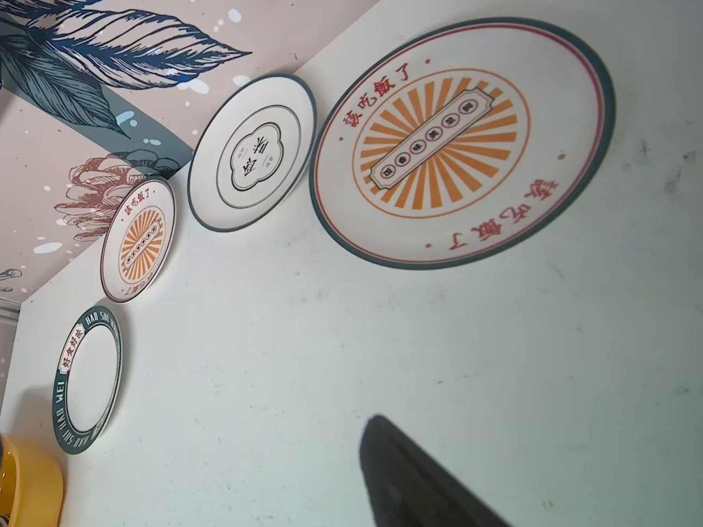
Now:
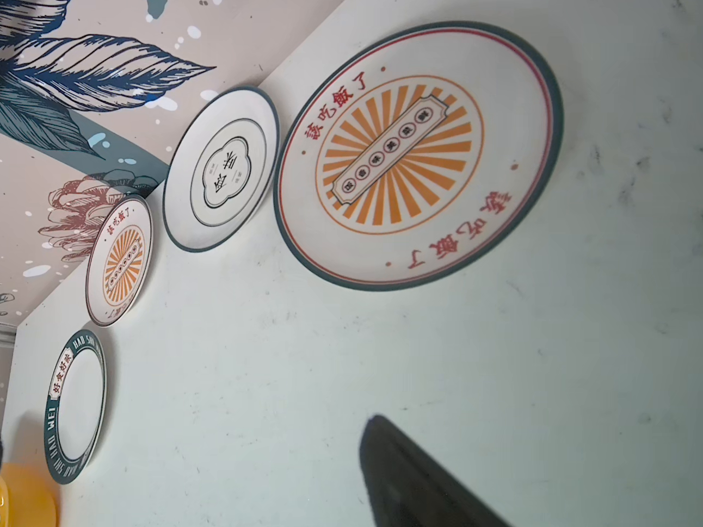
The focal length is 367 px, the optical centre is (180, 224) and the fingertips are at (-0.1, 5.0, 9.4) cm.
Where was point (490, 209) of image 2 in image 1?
[535, 195]
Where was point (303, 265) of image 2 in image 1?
[339, 244]
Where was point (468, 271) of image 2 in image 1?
[509, 253]
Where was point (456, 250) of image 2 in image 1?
[499, 233]
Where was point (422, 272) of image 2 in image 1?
[463, 253]
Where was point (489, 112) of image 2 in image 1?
[537, 105]
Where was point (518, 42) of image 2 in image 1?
[571, 38]
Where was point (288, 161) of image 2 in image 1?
[325, 147]
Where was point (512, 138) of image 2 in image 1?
[560, 130]
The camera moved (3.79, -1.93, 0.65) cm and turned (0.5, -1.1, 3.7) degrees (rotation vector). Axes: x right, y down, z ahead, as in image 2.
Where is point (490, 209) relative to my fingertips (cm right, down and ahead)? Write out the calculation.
Same point in image 1: (535, 195)
Lens distortion: small
Corrected for the turn = (535, 195) rotated by (-0.5, 1.1, -3.7) degrees = (546, 174)
Parallax in x = 546 - 490 = 56 px
Pixels from centre = 546 - 180 = 366 px
Depth = (focal length * move right - pixels from centre * move ahead) / parallax = (367 * 3.79 - 366 * 0.65) / 56 = (1390.93 - 237.9) / 56 = 1153.03 / 56 = 20.6 cm
Right of the camera = (x - centre x) * depth / focal length = (490 - 180) * 20.6 / 367 = 17.4 cm
Down from the camera = (y - centre y) * depth / focal length = (209 - 224) * 20.6 / 367 = -0.8 cm
From the fingertips = (right, down, depth) - fingertips = (17.4, -0.8, 20.6) - (-0.1, 5.0, 9.4) = (17.5, -5.8, 11.2) cm
Would the fingertips close on that exact spot? no
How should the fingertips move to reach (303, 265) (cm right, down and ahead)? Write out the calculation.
Same point in image 1: (339, 244)
Lens distortion: small
Corrected for the turn = (339, 244) rotated by (-0.5, 1.1, -3.7) degrees = (349, 237)
Parallax in x = 349 - 303 = 46 px
Pixels from centre = 349 - 180 = 169 px
Depth = (focal length * move right - pixels from centre * move ahead) / parallax = (367 * 3.79 - 169 * 0.65) / 46 = (1390.93 - 109.85) / 46 = 1281.08 / 46 = 27.8 cm
Right of the camera ~ 9.3 cm
Down from the camera ~ 2.9 cm
From the fingertips = (right, down, depth) - fingertips = (9.3, 2.9, 27.8) - (-0.1, 5.0, 9.4) = (9.4, -2.1, 18.4) cm
Would the fingertips close on that exact spot? no
